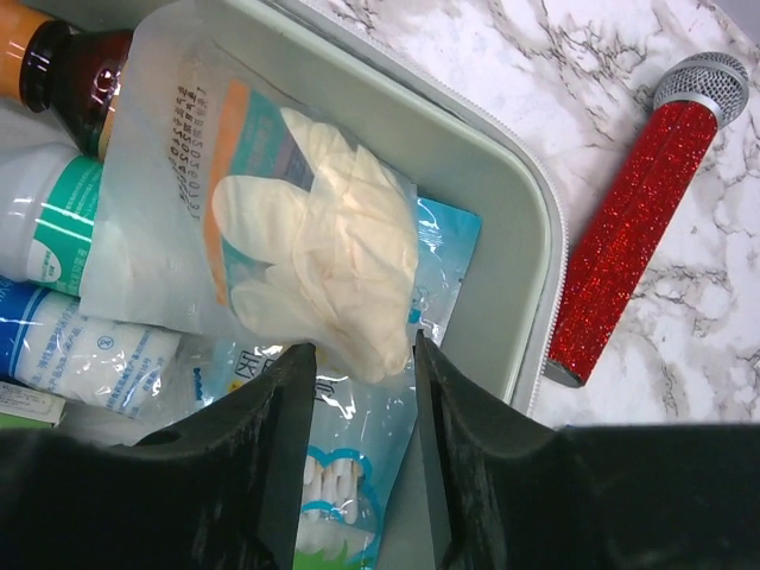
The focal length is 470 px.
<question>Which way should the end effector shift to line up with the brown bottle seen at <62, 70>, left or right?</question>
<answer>left</answer>
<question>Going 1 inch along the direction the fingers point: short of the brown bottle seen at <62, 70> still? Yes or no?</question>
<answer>yes</answer>
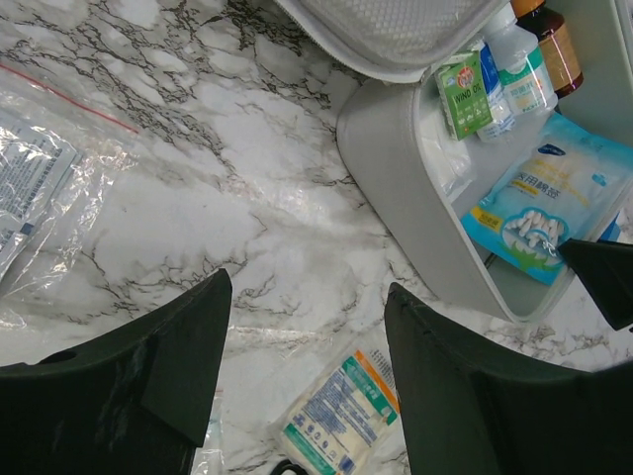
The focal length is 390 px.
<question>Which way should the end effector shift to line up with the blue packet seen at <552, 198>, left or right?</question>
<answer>right</answer>
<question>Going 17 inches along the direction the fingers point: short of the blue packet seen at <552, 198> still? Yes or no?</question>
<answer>no</answer>
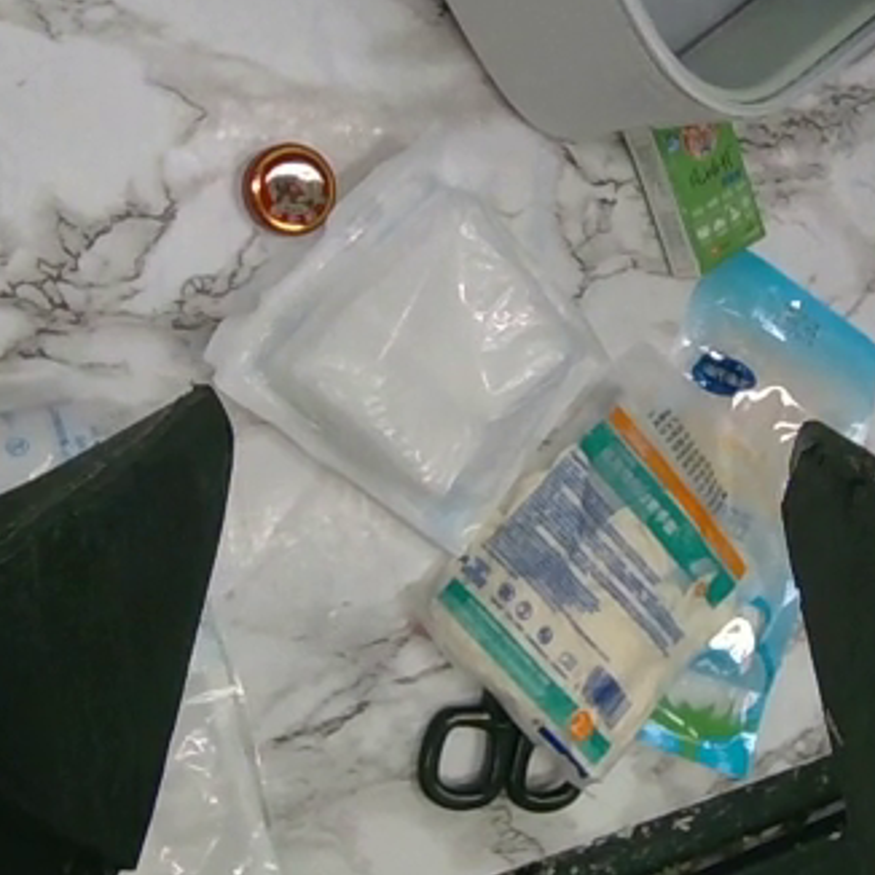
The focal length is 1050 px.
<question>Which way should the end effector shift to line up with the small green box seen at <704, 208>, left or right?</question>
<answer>right</answer>
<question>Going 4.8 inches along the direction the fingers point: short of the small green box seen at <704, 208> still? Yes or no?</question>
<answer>yes</answer>
